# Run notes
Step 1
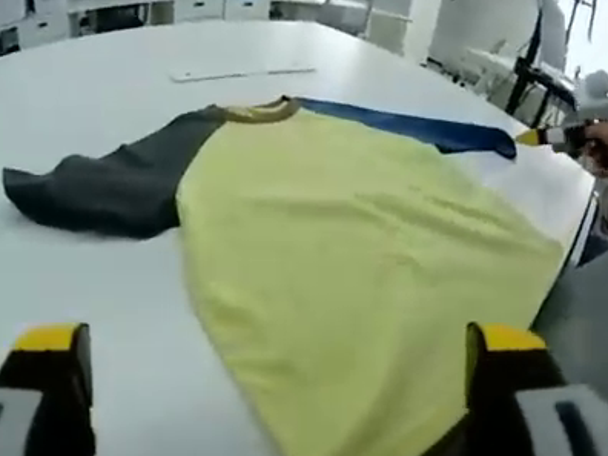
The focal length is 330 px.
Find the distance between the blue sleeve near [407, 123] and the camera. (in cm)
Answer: 45.9 centimetres
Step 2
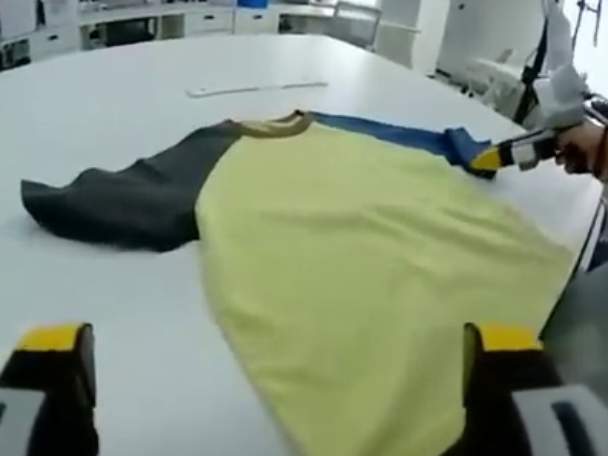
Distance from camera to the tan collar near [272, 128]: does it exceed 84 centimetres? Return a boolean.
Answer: False
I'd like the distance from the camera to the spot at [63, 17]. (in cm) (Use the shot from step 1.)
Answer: 135.7 centimetres
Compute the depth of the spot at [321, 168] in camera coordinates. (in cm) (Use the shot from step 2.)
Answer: 36.7 centimetres
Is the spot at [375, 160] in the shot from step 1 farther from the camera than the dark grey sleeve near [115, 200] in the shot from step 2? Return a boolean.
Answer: True
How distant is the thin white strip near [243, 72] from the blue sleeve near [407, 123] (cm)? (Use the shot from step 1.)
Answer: 31.4 centimetres
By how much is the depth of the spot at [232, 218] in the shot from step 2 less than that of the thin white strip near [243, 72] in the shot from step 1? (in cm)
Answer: 26.9 centimetres
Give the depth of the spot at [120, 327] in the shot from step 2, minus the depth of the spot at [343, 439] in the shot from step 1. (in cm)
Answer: 3.4 centimetres
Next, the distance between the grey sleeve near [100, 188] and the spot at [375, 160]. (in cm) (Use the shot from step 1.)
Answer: 29.4 centimetres
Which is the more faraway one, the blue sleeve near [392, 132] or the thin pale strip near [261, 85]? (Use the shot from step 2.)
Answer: The thin pale strip
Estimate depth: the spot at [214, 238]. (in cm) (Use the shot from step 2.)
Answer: 25.5 centimetres
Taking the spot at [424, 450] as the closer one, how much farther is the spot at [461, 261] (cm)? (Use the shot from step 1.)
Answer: 12.0 centimetres
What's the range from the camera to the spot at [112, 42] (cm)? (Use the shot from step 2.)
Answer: 238.0 centimetres
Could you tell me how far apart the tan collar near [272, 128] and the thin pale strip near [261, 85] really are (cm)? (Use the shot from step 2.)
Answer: 22.3 centimetres
